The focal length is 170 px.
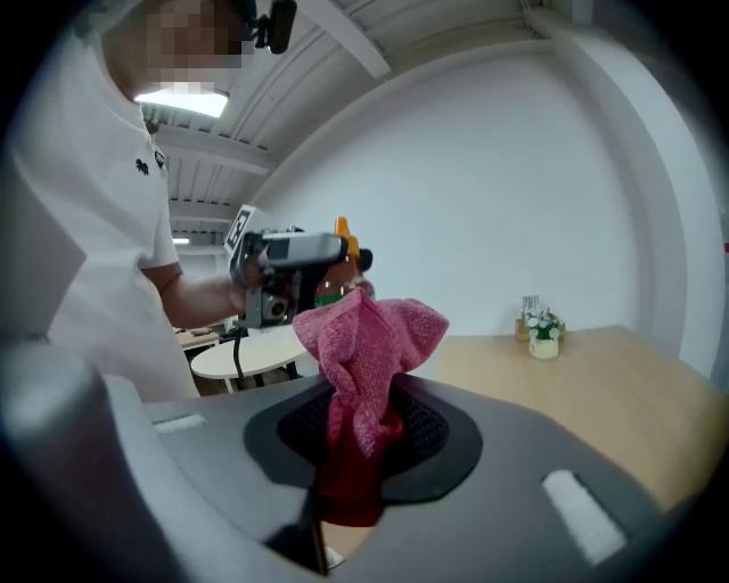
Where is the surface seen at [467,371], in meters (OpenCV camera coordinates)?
(0.364, 0.299, 0.528)

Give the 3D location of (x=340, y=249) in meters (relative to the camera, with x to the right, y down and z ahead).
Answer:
(-0.020, -0.029, 0.127)

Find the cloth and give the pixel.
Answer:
(366, 342)

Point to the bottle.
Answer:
[338,262]

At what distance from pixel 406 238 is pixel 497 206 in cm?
53.1

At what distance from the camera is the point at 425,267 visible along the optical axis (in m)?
0.953

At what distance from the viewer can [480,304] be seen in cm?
79.5

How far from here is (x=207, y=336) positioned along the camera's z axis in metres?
1.475

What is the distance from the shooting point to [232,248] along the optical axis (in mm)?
174

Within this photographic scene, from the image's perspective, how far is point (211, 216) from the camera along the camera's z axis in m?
2.567

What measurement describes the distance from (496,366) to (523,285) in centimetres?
44.4

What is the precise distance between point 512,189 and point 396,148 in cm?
75.7

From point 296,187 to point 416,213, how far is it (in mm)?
1386

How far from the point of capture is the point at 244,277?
0.169 metres

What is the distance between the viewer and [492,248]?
2.408 feet

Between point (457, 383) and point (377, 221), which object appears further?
point (377, 221)

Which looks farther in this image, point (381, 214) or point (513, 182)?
point (381, 214)

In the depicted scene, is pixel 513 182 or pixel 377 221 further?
pixel 377 221

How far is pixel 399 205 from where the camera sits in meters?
1.005
